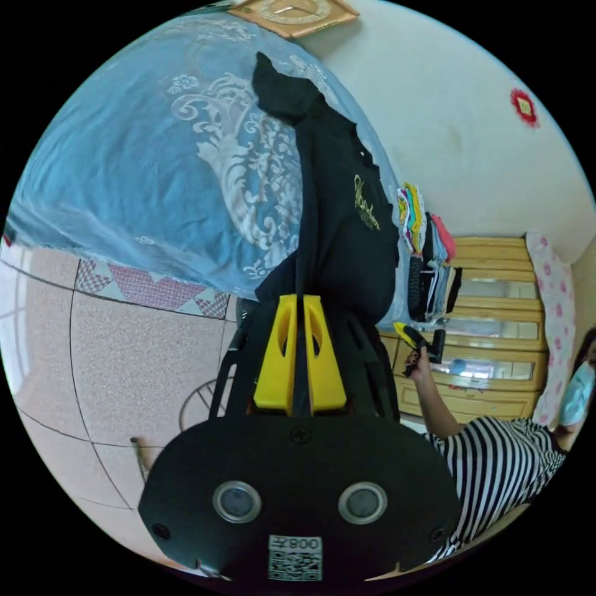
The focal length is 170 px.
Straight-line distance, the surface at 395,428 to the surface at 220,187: 0.271 m.
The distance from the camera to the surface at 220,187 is 0.181 m.
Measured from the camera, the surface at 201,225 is 0.184 m away.
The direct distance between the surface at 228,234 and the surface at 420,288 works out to 1.425 m.
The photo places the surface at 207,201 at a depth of 0.174 m.
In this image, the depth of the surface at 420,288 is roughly 1.182 m.
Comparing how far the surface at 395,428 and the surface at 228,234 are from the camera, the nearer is the surface at 395,428.
